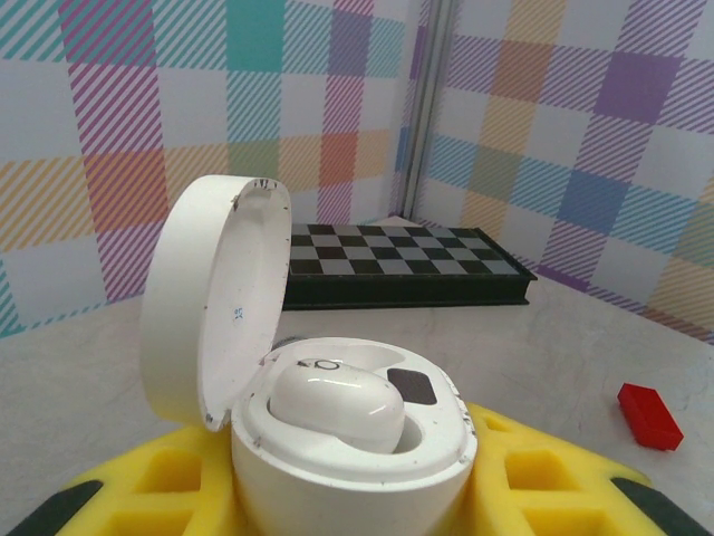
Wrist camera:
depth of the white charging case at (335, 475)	58 mm
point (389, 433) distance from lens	65 mm
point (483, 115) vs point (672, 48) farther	Point (483, 115)
